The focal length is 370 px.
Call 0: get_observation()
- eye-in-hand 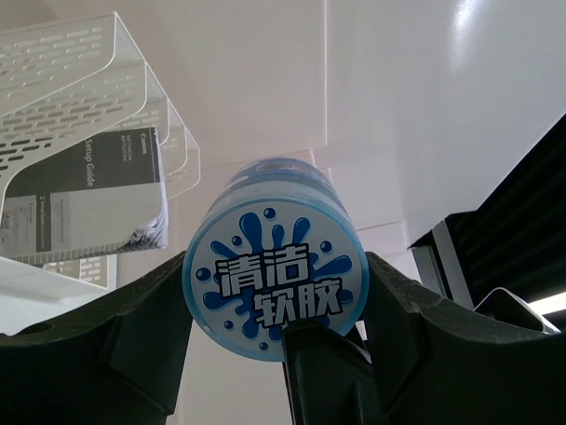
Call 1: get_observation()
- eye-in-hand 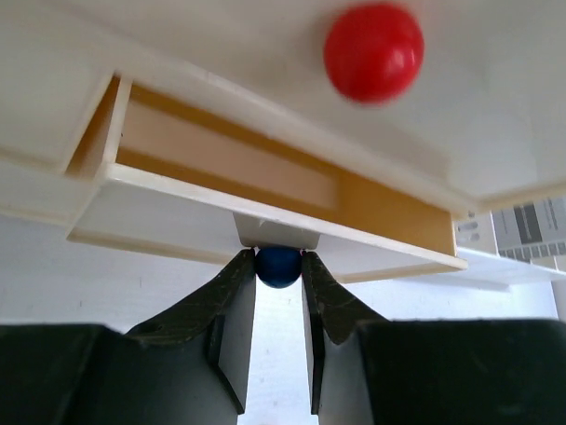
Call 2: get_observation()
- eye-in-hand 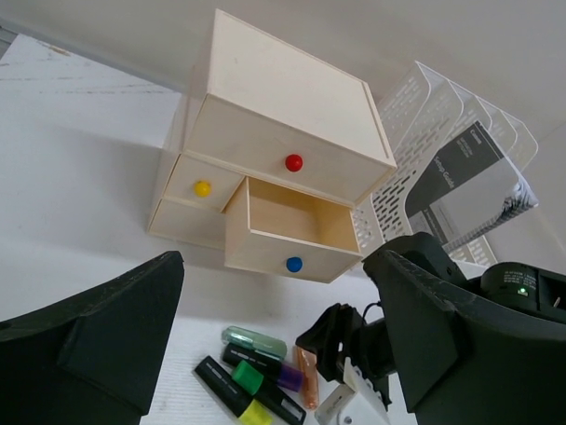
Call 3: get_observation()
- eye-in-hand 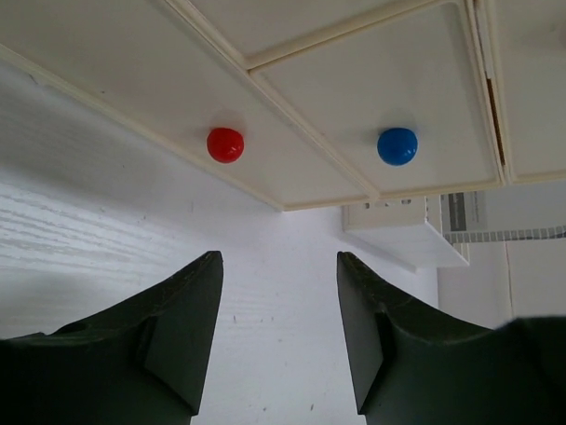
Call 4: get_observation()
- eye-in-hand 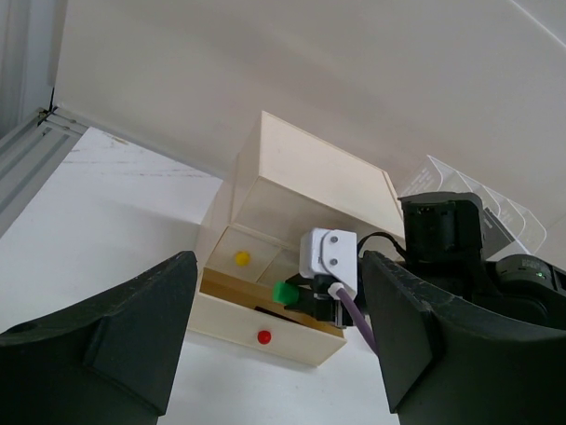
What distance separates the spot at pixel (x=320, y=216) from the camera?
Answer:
42.7 cm
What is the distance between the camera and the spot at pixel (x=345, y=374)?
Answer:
56.6 cm
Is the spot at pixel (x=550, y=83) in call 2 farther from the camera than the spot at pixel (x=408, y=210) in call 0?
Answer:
no
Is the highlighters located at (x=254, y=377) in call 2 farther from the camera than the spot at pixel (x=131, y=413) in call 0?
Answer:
yes
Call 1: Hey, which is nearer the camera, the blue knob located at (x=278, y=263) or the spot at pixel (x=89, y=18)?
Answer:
the spot at pixel (x=89, y=18)
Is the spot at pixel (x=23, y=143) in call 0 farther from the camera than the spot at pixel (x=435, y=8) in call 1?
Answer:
yes
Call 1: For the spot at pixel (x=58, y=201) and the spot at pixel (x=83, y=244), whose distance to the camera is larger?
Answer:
the spot at pixel (x=83, y=244)
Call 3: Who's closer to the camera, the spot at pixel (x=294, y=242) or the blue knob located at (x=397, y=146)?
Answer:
the blue knob located at (x=397, y=146)
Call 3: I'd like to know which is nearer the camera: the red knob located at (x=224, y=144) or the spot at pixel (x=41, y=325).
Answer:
the spot at pixel (x=41, y=325)
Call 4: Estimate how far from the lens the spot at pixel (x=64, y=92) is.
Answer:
68.9 cm
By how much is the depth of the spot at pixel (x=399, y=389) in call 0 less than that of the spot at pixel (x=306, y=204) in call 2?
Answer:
44.4 cm
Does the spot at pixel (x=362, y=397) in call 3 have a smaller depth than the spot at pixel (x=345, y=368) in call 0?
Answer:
yes
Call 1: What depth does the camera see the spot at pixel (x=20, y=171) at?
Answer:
13.8 cm
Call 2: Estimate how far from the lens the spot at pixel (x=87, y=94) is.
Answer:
57.4 cm
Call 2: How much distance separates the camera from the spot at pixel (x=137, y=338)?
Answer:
10.9 cm
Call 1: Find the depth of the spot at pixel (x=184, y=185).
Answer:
9.4 cm
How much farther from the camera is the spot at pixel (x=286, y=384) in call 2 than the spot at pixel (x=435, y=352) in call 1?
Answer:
41.1 cm
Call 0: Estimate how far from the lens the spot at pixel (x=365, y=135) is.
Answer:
92.1 cm
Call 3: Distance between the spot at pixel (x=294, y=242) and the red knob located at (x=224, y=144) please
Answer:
14.8 cm
